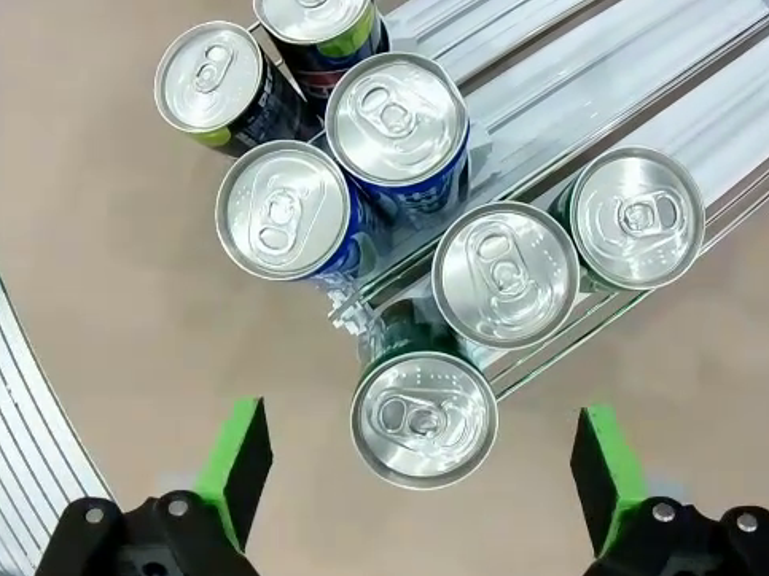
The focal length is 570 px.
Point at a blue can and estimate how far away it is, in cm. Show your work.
Position in the image: (397, 121)
Opposite edges: (354, 178), (456, 86)
Apparent span = √((456 − 354)² + (178 − 86)²) = 137 px
Real span ≈ 5.0 cm
Distance from the camera = focal length × real span ÷ apparent span = 570 × 5.0 ÷ 137 = 20.8 cm
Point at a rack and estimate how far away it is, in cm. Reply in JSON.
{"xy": [615, 26], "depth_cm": 33.3}
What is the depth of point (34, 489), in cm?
49.5
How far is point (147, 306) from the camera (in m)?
0.353
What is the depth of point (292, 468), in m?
0.338
